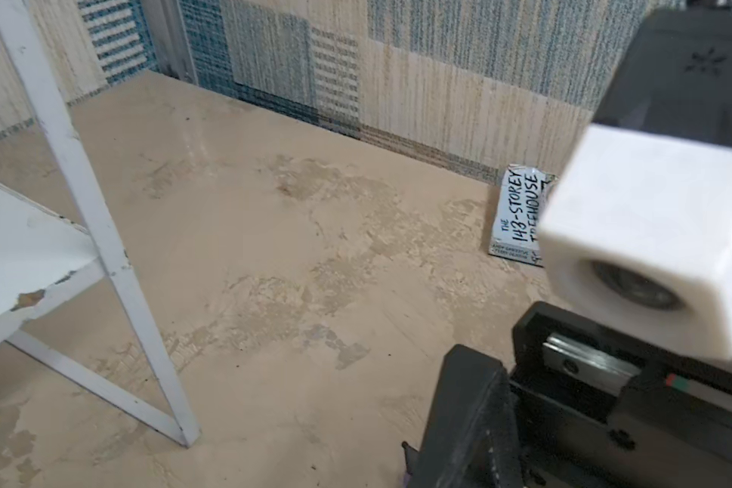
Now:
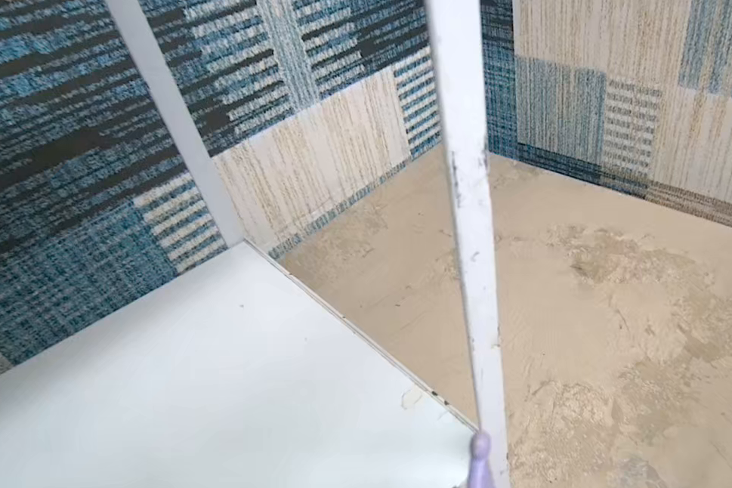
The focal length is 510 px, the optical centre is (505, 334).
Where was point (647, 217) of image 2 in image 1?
[354, 152]
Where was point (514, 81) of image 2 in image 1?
[222, 19]
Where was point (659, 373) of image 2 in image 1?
[346, 266]
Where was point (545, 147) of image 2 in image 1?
[262, 89]
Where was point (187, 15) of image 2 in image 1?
out of view
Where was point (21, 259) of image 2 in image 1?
out of view
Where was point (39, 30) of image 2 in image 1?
out of view
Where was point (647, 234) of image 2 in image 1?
[349, 163]
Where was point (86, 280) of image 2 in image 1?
out of view
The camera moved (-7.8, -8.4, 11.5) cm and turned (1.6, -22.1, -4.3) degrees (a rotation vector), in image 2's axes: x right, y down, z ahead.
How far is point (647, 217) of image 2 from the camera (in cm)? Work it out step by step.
In image 1: (354, 152)
Lens distortion: small, but non-square pixels can throw off triangulation
Depth ~ 56.2 cm
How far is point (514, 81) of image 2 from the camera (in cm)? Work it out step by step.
In image 1: (222, 19)
Lens distortion: small, but non-square pixels can throw off triangulation
Depth ~ 67.1 cm
